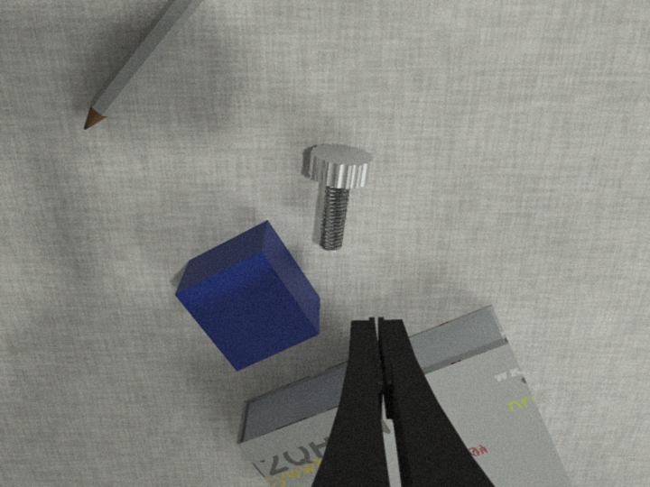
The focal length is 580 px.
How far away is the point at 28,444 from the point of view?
0.309 m

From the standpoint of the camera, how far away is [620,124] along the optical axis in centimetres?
22.6

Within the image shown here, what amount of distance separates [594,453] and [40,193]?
30.5 cm

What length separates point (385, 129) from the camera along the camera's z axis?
0.227 meters

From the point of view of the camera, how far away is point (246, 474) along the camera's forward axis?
32.0 cm

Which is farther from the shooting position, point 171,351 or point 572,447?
point 572,447

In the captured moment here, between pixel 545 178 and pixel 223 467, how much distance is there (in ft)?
0.738

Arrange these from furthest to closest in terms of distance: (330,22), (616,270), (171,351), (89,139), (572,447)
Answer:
1. (572,447)
2. (171,351)
3. (616,270)
4. (89,139)
5. (330,22)

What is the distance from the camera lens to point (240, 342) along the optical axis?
24.2 centimetres

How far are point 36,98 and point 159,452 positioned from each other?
192 mm

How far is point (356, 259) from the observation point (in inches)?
10.03

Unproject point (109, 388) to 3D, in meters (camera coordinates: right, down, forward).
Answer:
(-0.109, 0.073, 0.290)

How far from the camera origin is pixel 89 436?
12.06 inches

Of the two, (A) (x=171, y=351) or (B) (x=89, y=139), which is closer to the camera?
(B) (x=89, y=139)

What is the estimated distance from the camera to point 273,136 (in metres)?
0.229

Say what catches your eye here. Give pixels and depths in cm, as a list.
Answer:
- bolt [338,178]: 21.1 cm
- block [250,297]: 23.1 cm

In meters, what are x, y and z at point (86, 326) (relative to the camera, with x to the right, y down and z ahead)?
(-0.113, 0.039, 0.272)

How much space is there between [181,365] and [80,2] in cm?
16.7
